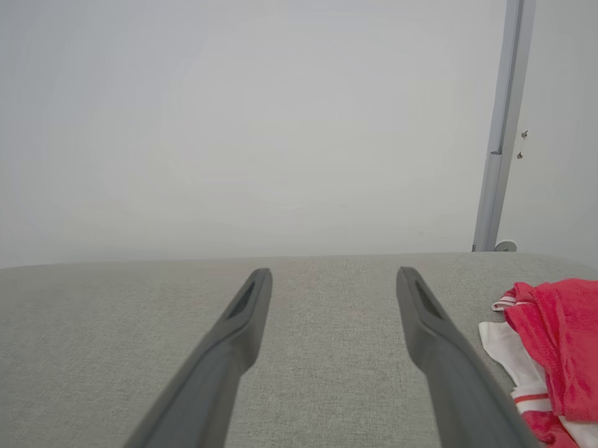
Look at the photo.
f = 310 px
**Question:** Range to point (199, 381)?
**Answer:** approximately 7.0 centimetres

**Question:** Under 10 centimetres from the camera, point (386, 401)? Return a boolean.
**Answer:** false

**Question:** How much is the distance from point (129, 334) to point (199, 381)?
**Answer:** approximately 33.4 centimetres

